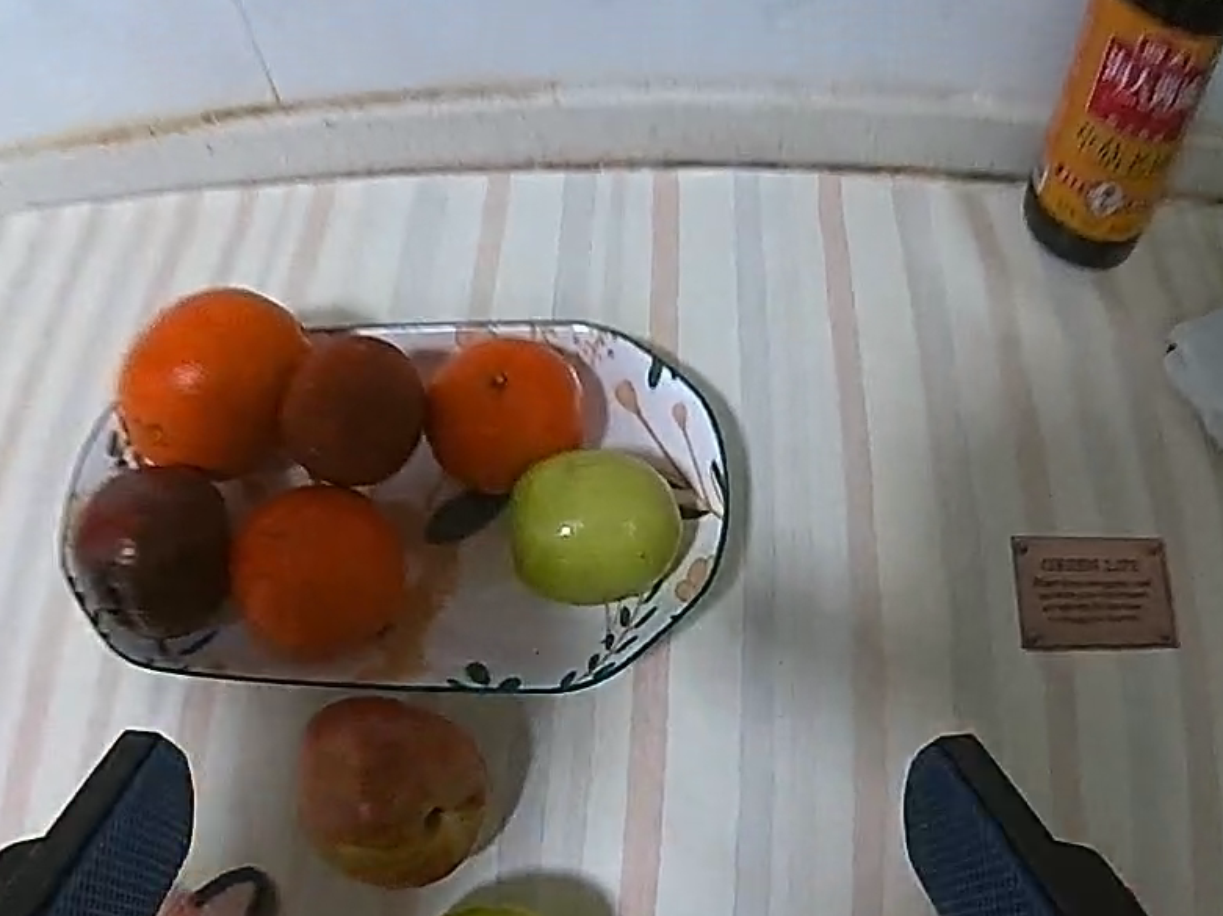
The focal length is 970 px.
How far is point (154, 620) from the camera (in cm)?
33.3
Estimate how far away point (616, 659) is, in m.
0.330
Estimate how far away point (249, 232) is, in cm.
48.4
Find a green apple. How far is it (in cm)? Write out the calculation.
Location: (591, 520)
Endpoints: (511, 540), (678, 512)
Apparent size = √((678 - 511)² + (540 - 512)²) = 169 px
Actual size ≈ 5.7 cm
Depth = focal length × actual size / apparent size = 970 × 5.7 / 169 = 32.7 cm
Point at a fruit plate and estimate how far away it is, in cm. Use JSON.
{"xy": [468, 633], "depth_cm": 35.9}
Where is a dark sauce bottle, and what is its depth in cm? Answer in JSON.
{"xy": [1164, 3], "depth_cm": 28.5}
